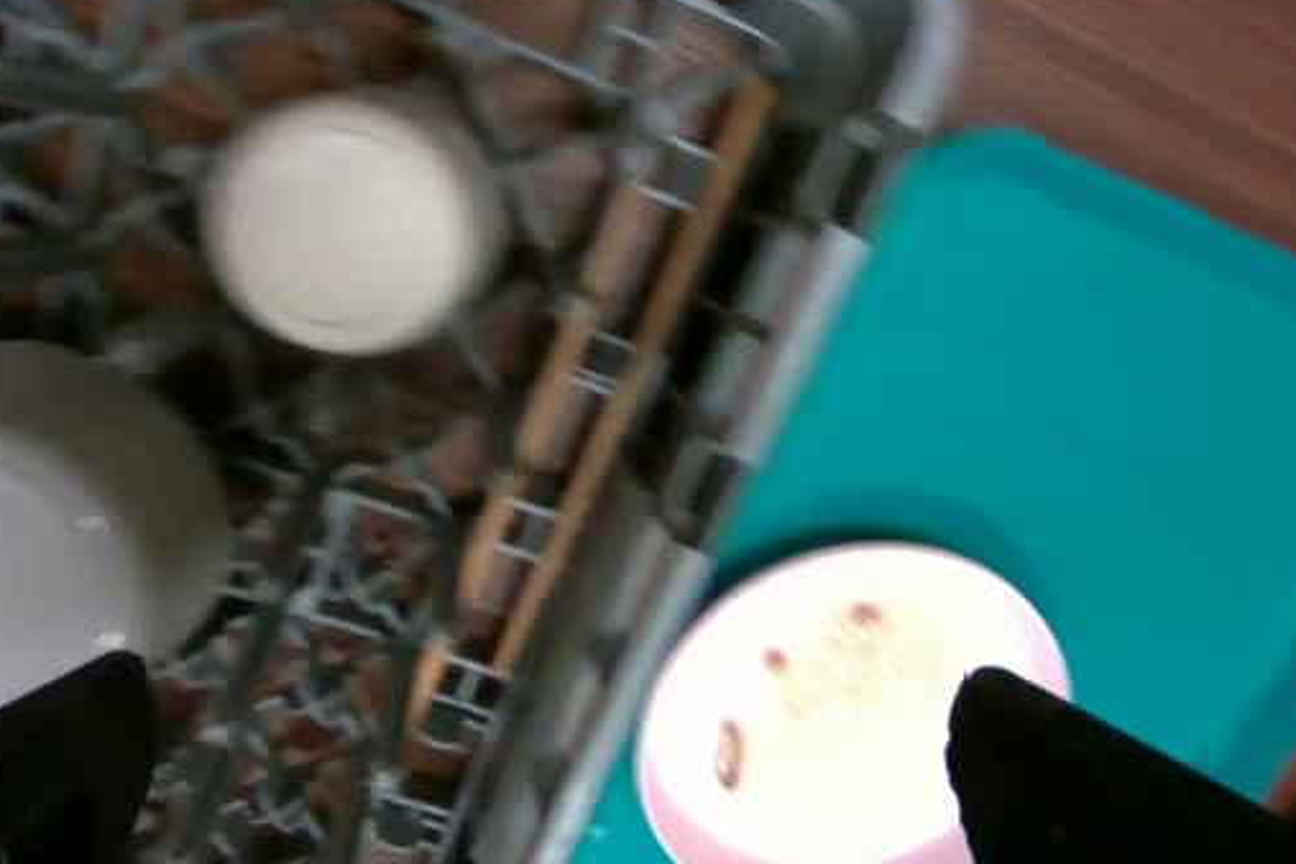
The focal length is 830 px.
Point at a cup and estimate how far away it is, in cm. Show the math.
Position in the image: (351, 221)
Edge pixels: (321, 96), (385, 352)
Span in pixels = sqrt((385 - 321)^2 + (352 - 96)^2) = 264 px
True span: about 5.7 cm
Depth = focal length * true span / span in pixels = 830 * 5.7 / 264 = 17.9 cm
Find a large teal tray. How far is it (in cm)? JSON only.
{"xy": [1120, 328], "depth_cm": 33.1}
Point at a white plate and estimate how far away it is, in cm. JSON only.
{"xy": [860, 696], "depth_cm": 36.1}
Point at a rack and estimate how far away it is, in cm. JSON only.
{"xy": [890, 98], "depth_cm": 20.5}
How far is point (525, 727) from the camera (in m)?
0.305
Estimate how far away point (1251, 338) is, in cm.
33.7
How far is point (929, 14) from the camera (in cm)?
19.6
